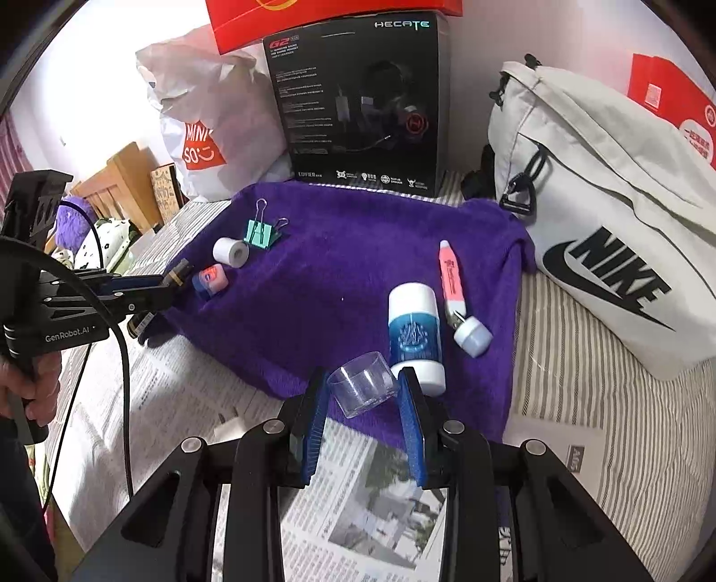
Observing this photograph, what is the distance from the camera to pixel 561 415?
6.16 inches

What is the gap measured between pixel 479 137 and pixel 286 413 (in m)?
0.40

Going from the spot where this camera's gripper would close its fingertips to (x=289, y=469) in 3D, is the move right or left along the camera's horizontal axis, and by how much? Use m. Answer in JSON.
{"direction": "left", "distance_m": 0.022}

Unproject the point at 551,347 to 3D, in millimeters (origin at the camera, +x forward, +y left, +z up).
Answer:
(192, -159, -36)

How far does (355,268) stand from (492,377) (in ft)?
0.51

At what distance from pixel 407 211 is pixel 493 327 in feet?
0.48

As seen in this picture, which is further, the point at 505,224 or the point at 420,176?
the point at 420,176

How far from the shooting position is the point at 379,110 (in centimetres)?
25.4

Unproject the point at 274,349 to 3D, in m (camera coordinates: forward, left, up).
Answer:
(0.214, 0.073, -0.037)

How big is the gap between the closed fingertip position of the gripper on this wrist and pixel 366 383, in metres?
0.02

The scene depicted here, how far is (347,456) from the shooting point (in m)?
0.17

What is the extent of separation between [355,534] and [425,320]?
0.15m

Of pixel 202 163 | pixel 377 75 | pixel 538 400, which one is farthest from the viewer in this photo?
pixel 202 163

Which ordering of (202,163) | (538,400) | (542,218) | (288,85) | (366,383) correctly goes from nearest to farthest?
(366,383)
(538,400)
(542,218)
(288,85)
(202,163)

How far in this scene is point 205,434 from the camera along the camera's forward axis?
177 mm

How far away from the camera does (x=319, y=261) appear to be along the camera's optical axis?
0.879ft

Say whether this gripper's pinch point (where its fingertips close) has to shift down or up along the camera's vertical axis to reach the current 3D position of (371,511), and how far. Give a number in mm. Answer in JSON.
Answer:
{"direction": "down", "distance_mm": 96}

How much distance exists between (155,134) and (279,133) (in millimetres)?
582

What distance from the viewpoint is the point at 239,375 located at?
0.665 ft

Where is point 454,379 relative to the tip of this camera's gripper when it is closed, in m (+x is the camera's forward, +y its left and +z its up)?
(0.054, -0.063, -0.017)

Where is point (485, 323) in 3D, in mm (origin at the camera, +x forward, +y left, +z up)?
(204, -97, -15)

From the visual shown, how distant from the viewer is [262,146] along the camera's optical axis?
32.4 centimetres

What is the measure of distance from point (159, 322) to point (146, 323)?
0.216ft

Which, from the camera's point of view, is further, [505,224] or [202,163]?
[202,163]

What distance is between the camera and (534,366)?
18.6 centimetres

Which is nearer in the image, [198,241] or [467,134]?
[198,241]

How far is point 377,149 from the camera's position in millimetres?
298
